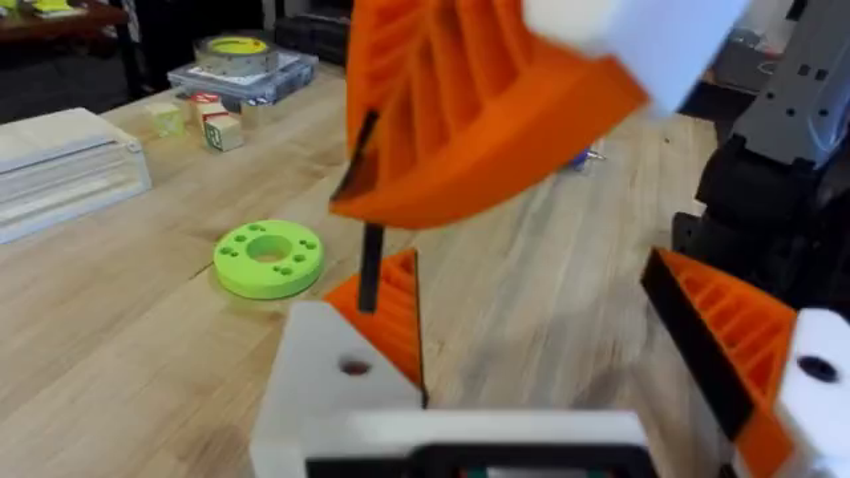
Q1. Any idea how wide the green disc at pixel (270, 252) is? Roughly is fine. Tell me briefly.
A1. Just about 85mm.

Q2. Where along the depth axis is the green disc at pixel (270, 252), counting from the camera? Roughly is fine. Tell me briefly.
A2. 429mm, roughly.

